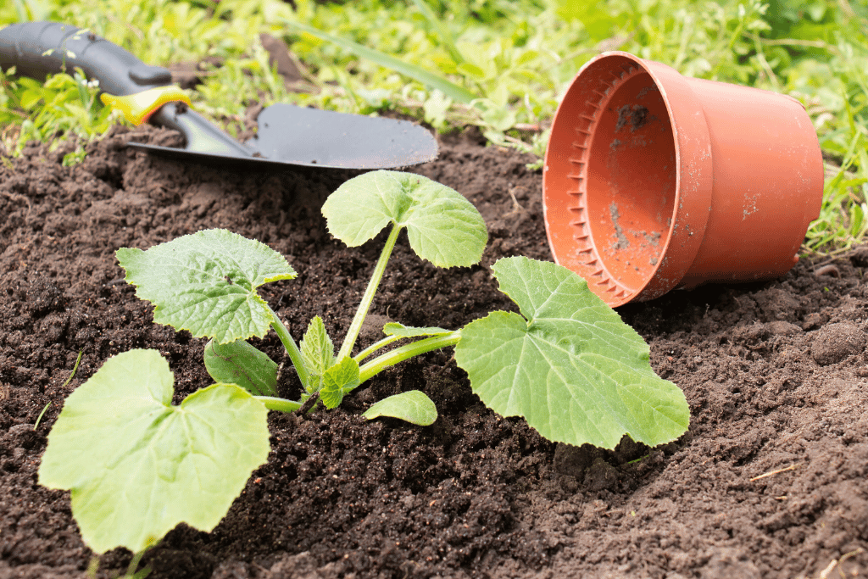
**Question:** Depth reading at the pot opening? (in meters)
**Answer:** 0.379

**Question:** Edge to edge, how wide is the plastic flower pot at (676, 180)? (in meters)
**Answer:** 0.123

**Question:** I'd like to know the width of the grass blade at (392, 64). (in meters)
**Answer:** 0.007

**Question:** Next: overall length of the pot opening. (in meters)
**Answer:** 0.120

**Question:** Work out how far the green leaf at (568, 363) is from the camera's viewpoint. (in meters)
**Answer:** 0.258

